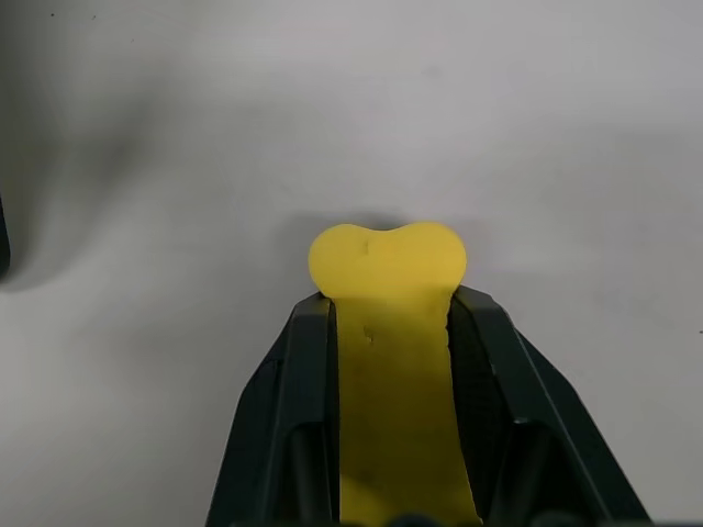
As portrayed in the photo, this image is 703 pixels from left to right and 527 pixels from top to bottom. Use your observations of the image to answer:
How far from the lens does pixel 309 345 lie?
0.240ft

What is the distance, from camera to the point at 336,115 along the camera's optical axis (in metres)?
0.114

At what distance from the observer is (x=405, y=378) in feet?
0.281

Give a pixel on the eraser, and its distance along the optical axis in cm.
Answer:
[387,328], 8.8 cm

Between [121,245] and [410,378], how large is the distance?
76mm

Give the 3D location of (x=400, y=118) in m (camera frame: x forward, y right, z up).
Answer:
(0.115, 0.014, 0.039)

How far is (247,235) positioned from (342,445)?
0.181ft

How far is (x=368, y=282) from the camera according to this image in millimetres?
91

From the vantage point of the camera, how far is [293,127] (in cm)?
11.3

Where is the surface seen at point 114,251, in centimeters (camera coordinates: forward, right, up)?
(10.6, -5.7, 0.3)

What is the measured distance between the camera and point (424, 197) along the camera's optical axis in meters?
0.113

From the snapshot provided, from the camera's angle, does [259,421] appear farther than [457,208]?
No

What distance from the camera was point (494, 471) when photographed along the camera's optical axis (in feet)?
0.217

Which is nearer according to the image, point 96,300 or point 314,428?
point 314,428

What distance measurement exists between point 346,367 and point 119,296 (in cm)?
5.9

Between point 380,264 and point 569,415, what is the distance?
0.044 metres

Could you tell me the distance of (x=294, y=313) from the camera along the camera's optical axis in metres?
0.083
